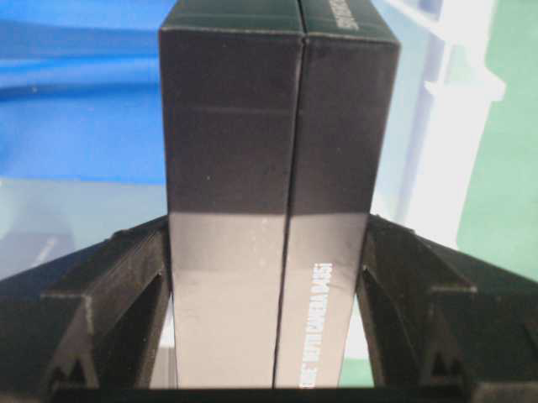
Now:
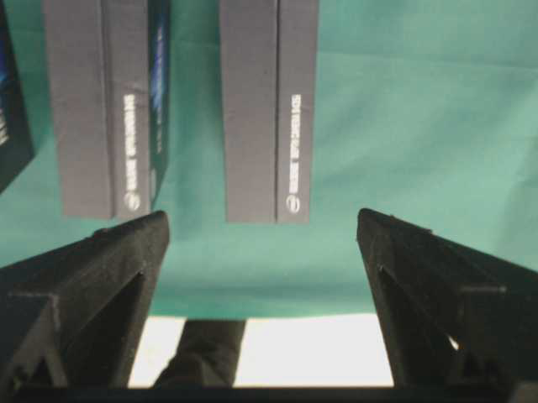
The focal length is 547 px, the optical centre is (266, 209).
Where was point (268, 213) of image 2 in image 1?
out of view
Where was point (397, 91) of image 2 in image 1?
hidden
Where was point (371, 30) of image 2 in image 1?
hidden
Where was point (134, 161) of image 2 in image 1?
out of view
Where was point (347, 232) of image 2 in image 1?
out of view
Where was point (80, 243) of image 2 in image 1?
on the gripper
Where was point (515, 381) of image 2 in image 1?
on the gripper
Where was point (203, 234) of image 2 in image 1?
out of view
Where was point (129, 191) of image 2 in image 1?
out of view
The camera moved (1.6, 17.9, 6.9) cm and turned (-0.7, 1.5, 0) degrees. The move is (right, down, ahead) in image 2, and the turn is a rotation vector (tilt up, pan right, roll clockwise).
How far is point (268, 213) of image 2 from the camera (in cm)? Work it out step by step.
Same point in image 1: out of view, so can't triangulate
Estimated depth ≈ 33.6 cm
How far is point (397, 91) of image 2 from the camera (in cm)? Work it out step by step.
Same point in image 1: hidden, so can't triangulate
Estimated depth ≈ 39.0 cm
